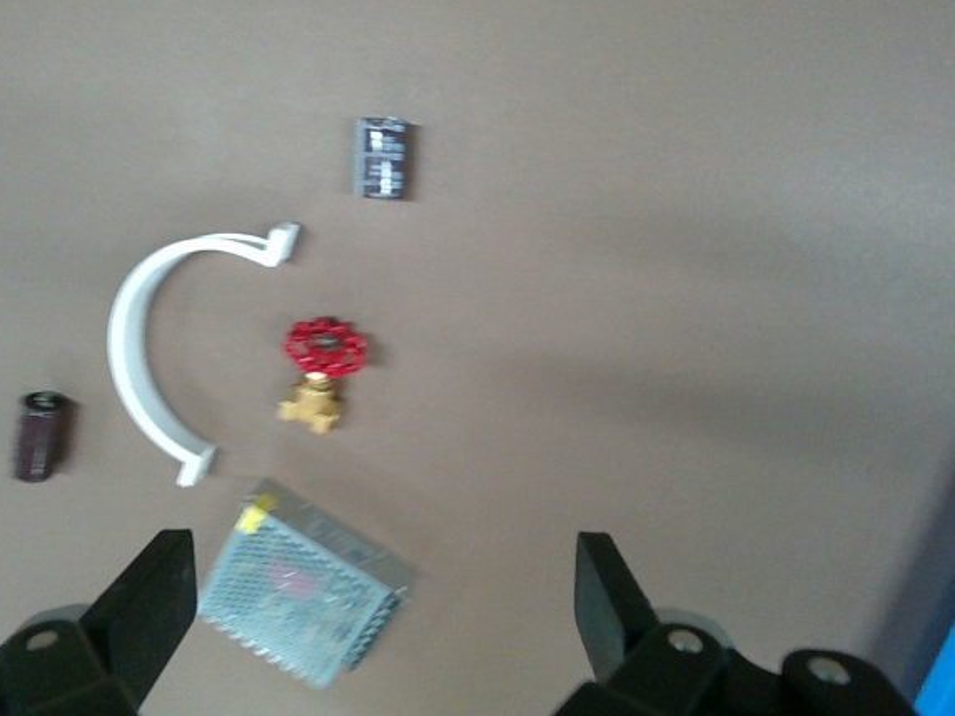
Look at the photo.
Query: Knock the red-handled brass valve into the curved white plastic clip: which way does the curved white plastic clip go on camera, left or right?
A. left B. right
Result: A
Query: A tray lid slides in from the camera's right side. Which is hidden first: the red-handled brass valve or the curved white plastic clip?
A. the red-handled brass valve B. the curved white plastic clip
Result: A
